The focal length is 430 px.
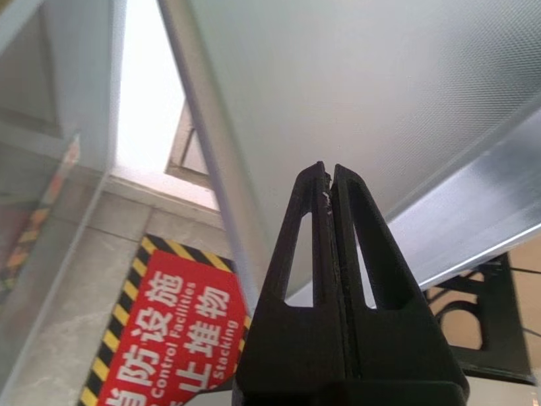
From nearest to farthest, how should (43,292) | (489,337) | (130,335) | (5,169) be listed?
(489,337), (5,169), (43,292), (130,335)

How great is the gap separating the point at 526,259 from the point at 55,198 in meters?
1.110

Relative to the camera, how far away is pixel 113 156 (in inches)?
46.97

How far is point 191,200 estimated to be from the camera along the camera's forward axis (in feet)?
4.793

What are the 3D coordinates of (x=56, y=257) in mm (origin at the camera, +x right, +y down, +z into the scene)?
(-481, 121, 1001)

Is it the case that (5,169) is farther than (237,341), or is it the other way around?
(237,341)

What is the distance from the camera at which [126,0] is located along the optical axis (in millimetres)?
726

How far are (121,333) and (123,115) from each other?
2.154 feet

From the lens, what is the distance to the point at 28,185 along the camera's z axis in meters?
0.651

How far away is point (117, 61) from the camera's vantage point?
2.768 ft

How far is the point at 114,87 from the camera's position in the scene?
901 mm

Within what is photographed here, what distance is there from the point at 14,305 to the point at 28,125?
396mm

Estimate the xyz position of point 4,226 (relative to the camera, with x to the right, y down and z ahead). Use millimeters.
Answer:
(-363, 31, 609)

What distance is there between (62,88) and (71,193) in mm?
353

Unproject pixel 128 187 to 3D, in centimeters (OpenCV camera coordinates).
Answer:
(-46.0, -5.3, 143.4)

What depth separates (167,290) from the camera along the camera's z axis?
4.556ft

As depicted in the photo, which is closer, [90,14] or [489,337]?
[489,337]

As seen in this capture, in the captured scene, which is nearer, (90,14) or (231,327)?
(90,14)

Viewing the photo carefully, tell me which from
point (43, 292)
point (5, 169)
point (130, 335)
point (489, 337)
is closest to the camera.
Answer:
point (489, 337)

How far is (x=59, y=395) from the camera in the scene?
1158 millimetres

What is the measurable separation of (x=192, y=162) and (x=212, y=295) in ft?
1.519

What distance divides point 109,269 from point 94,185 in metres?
0.319

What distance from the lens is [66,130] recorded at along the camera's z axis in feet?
2.421
